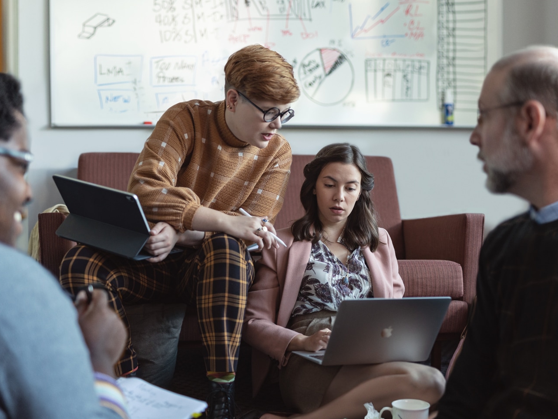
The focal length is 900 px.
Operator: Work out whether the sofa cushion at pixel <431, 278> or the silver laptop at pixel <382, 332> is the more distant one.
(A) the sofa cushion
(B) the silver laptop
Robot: A
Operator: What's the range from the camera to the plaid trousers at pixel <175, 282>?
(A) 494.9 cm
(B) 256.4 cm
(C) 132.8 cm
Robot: B
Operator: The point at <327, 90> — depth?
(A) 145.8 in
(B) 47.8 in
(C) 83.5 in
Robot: A
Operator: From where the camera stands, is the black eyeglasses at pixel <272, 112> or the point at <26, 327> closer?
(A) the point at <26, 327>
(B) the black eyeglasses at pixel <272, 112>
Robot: A
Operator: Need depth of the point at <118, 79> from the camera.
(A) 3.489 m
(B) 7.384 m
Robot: A
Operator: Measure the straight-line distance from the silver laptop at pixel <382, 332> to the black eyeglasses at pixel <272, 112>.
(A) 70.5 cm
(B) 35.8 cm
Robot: A
